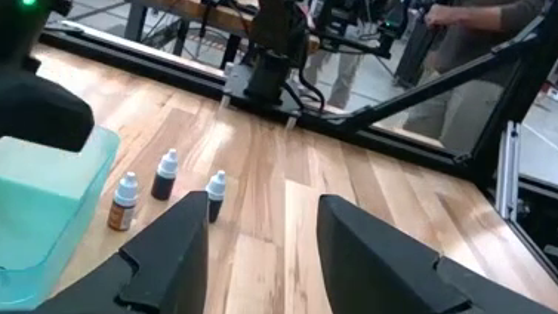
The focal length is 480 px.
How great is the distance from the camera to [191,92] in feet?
2.49

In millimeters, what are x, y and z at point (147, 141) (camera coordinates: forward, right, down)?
(539, -152, -18)

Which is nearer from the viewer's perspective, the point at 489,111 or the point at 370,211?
the point at 370,211

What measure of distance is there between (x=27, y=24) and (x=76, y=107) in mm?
67

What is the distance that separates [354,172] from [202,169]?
9.41 inches

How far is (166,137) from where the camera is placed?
57.2 cm

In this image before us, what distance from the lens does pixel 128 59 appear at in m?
0.75

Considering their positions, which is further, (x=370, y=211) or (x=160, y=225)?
(x=370, y=211)

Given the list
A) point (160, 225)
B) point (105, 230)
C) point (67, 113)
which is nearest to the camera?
point (160, 225)

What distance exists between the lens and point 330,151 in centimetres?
71.6

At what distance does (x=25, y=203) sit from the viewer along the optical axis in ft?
1.19

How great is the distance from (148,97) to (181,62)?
0.17 metres

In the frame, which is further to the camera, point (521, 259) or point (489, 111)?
point (489, 111)

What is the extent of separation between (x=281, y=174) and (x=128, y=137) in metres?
0.19

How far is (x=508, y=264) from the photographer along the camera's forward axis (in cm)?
56.8

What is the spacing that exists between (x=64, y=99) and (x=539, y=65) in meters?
0.70

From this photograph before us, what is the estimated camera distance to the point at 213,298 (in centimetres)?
34.5

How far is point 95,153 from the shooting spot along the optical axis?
37.9 cm

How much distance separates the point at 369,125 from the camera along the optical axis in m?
0.79

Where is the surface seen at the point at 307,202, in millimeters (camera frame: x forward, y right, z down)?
(539, 30, 49)

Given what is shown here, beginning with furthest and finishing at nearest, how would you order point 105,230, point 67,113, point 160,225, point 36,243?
point 105,230 → point 36,243 → point 67,113 → point 160,225

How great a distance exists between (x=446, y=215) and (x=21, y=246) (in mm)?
505

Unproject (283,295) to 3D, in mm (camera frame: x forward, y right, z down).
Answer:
(377, 2, 106)
